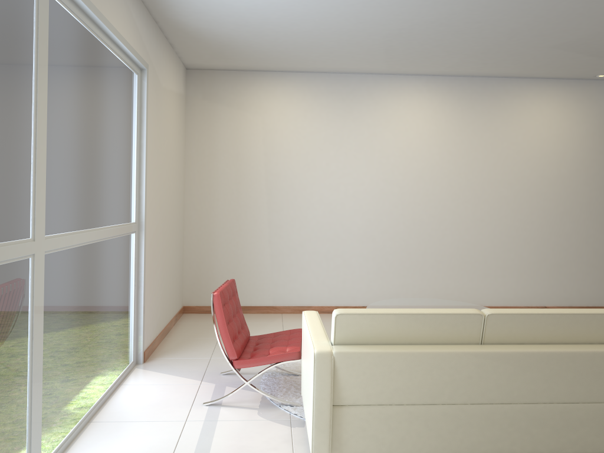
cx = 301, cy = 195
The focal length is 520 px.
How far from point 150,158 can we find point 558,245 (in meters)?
5.46

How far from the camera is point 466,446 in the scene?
2.73 m

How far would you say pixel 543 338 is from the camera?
8.99ft

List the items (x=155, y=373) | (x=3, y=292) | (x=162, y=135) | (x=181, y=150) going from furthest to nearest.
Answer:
(x=181, y=150) → (x=162, y=135) → (x=155, y=373) → (x=3, y=292)

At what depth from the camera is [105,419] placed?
3505 mm

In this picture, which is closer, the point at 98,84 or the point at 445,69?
the point at 98,84

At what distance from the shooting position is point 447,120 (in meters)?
7.02

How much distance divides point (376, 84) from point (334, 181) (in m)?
1.42

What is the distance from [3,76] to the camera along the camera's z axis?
2.34 meters

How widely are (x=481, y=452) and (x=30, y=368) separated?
236cm

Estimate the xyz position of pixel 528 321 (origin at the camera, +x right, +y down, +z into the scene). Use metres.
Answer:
(1.18, 0.65, 2.71)

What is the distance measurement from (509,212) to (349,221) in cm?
218

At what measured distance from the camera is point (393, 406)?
266 centimetres

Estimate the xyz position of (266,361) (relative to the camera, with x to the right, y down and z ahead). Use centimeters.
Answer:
(-26, 119, 375)

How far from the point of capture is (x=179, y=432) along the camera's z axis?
10.9 feet

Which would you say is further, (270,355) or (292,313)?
(292,313)

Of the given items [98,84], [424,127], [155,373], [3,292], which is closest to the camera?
[3,292]

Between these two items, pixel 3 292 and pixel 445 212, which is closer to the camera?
pixel 3 292

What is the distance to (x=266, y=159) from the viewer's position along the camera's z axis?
6870 millimetres

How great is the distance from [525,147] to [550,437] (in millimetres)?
5036

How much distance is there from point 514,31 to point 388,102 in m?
2.05

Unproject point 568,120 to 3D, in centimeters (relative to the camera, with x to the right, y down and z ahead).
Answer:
(363, -102, 711)

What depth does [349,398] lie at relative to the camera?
8.67 ft
